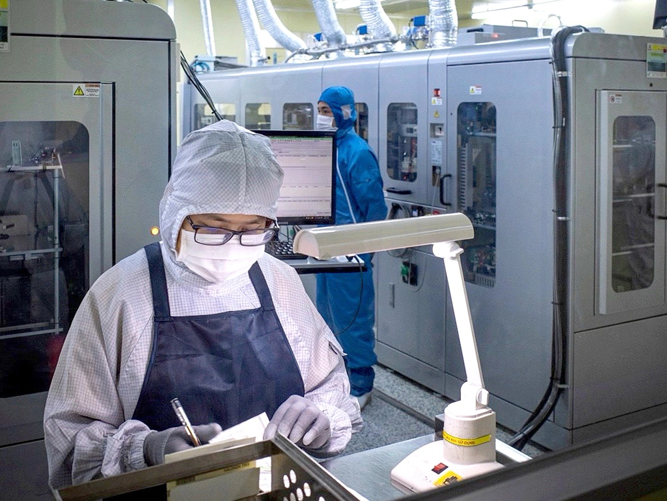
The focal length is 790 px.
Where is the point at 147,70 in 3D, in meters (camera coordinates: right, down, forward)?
(-0.56, -0.54, 2.37)

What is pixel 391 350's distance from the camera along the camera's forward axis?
4312 mm

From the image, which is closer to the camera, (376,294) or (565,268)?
(565,268)

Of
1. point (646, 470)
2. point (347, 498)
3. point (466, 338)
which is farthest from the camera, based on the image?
point (466, 338)

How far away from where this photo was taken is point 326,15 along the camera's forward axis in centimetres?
489

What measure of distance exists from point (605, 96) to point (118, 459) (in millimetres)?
2533

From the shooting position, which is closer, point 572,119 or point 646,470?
point 646,470

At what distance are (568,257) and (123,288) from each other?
7.06 ft

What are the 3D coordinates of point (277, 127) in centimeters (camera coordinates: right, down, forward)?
(-36, -78, 504)

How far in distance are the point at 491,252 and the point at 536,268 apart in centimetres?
32

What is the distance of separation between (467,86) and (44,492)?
2.41 meters

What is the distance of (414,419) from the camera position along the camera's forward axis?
372cm

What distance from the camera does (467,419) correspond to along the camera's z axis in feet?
3.63

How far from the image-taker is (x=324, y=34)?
501cm

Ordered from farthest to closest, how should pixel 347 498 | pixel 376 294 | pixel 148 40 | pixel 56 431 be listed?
1. pixel 376 294
2. pixel 148 40
3. pixel 56 431
4. pixel 347 498

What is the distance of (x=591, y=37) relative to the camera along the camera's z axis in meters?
3.12

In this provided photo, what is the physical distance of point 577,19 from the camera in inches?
278

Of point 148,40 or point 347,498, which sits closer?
point 347,498

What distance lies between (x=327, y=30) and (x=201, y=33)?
0.86 metres

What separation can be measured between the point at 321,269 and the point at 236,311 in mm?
1217

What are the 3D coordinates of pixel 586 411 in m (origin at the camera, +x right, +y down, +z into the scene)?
(1.08, 0.68, 3.39)

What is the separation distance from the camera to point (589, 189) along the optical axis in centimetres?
324

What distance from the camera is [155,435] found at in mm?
1330
